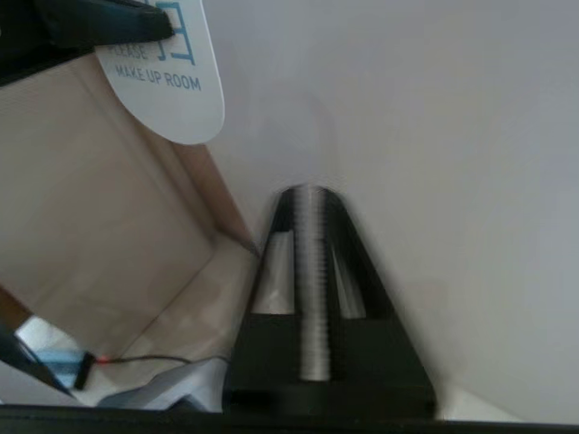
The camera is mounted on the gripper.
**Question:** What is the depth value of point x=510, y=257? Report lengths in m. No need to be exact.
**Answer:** Roughly 0.46 m.

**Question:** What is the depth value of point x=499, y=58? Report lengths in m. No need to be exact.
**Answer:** Roughly 0.29 m.

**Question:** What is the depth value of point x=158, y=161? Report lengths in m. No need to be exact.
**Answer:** Roughly 0.97 m.

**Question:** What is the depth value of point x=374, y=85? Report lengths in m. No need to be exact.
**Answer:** Roughly 0.38 m.

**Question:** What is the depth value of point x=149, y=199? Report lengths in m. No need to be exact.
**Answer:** Roughly 0.99 m.

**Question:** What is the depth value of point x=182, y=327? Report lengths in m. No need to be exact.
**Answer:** Roughly 0.99 m.

